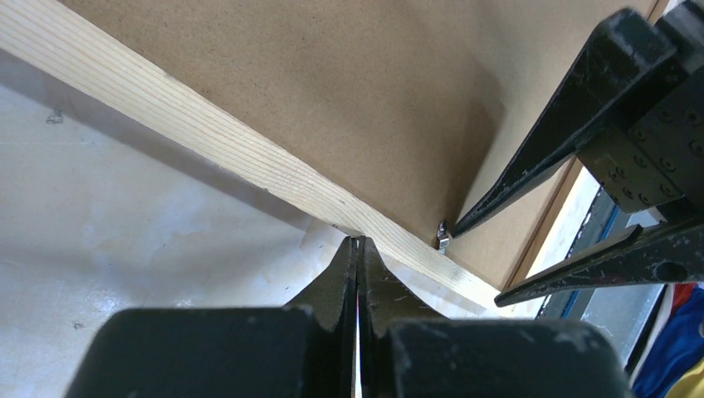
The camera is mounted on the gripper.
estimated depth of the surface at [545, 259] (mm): 317
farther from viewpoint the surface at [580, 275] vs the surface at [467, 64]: surface at [467, 64]
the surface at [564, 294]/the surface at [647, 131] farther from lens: surface at [564, 294]
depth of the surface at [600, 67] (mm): 118
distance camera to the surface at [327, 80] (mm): 134
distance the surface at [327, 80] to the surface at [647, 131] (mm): 121
